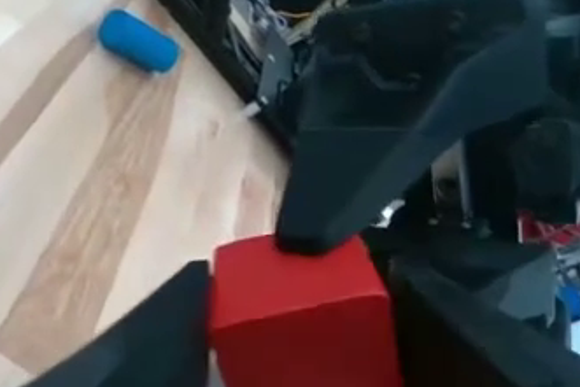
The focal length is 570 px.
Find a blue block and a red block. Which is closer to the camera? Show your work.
Blue block: at (130, 37), depth ≈ 43.7 cm
Red block: at (300, 310), depth ≈ 8.9 cm
Depths: 8.9 < 43.7
Closer: red block
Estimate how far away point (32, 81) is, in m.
0.354
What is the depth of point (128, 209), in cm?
37.2
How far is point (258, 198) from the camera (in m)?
0.535
